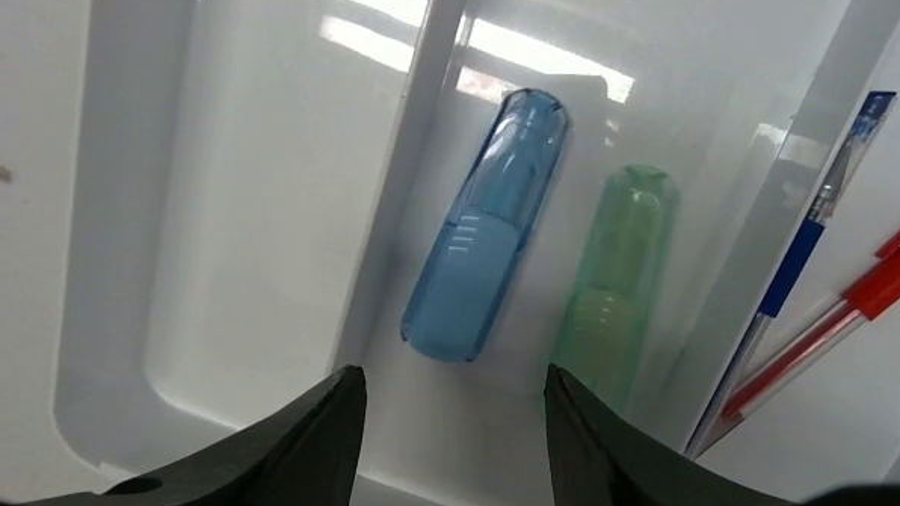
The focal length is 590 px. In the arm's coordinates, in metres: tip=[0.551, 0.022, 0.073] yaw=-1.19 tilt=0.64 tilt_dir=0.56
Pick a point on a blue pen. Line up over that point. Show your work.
Blue pen: at (876, 107)
Spot straight below the gripper: (476, 334)
Error right in the image ≈ 0.108 m
Error up in the image ≈ 0.069 m
Image right, in the arm's axes = (cos(yaw), sin(yaw)) = (cos(-1.19), sin(-1.19)) = (0.372, -0.928)
Image up, in the arm's axes = (-sin(yaw), cos(yaw)) = (0.928, 0.372)
Move = error right * image right + error up * image up = 0.108 * (0.372, -0.928) + 0.069 * (0.928, 0.372) = (0.104, -0.075) m
Target = tip + move = (0.551, 0.022) + (0.104, -0.075) = (0.655, -0.053) m
Length of the move = sqrt(0.104^2 + (-0.075)^2) = 0.128 m
Lined up before moving (within 0.02 m)? 0.128 >= 0.02, so no
